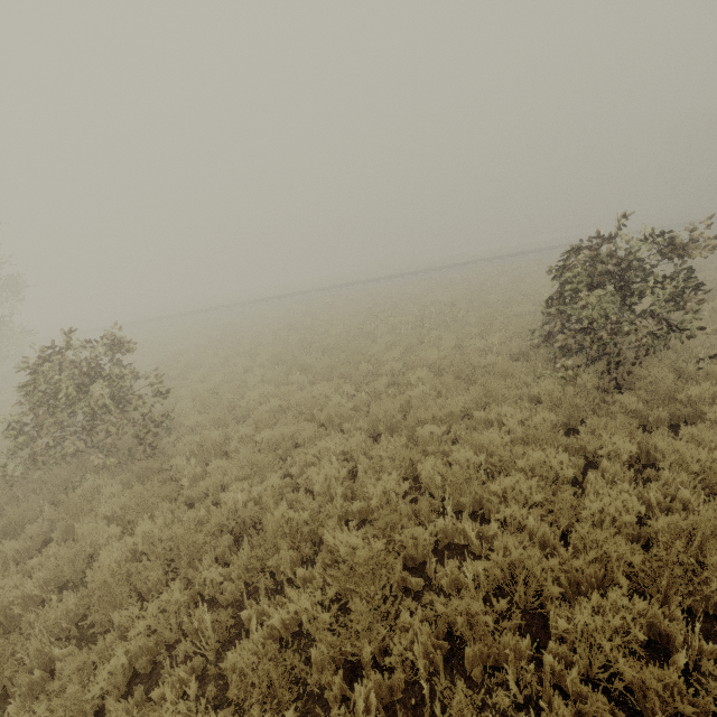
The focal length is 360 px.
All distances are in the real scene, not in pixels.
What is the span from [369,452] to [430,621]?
9.95ft

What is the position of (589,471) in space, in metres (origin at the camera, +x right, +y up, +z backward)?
(3.20, -1.56, -4.95)

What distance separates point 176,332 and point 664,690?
26.3 m

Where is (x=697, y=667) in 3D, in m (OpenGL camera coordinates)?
(2.82, -2.57, -2.98)

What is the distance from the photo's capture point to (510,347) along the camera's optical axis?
9.98 m

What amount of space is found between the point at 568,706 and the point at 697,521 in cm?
253

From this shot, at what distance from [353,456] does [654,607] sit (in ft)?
14.3

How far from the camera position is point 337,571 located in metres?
3.68

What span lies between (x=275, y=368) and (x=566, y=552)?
1044 centimetres

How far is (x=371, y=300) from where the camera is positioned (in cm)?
2241

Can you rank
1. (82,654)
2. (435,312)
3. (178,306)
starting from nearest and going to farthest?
(82,654), (435,312), (178,306)

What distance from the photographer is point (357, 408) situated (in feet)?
28.3

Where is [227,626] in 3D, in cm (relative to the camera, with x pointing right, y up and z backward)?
(-147, -302, -404)

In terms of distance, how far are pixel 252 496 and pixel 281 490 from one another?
0.47m

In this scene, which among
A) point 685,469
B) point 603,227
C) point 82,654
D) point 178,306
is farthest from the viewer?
point 603,227

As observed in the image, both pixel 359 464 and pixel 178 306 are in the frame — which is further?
pixel 178 306

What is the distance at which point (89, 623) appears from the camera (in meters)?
4.37

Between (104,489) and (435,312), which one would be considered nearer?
(104,489)

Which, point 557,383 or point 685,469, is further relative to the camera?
point 557,383

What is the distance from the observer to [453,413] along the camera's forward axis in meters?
7.16

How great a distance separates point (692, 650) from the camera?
9.68 ft

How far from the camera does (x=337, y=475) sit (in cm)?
561

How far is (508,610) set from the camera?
3.69 m
